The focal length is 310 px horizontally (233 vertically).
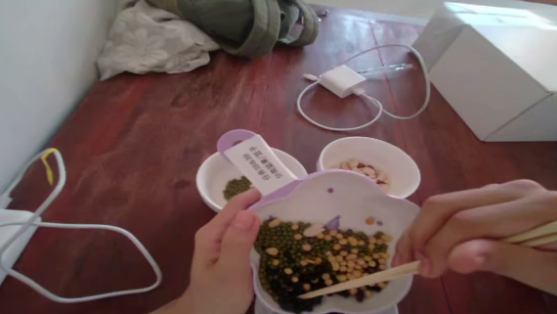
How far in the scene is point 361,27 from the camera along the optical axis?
2.486ft

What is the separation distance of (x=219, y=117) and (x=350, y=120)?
20.7 cm

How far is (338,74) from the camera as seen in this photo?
0.53 meters

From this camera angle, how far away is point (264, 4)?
0.53m

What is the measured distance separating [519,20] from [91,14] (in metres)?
0.73

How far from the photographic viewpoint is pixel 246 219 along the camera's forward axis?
20.4 cm

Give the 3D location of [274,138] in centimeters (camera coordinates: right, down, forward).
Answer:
(-0.6, -3.6, 45.6)

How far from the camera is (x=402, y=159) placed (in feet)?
1.25

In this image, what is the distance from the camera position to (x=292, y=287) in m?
0.24

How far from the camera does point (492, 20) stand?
0.57m

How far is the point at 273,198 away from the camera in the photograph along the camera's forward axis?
0.22 m

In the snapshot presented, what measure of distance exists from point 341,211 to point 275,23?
0.45m

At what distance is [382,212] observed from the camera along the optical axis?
0.27 m

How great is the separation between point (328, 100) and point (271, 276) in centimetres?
40.1

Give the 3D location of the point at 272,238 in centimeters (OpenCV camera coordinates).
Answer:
(-0.5, 8.8, 24.9)

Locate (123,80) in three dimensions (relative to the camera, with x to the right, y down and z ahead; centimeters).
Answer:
(-25.0, -16.2, 49.6)

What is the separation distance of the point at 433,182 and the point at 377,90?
0.801 ft
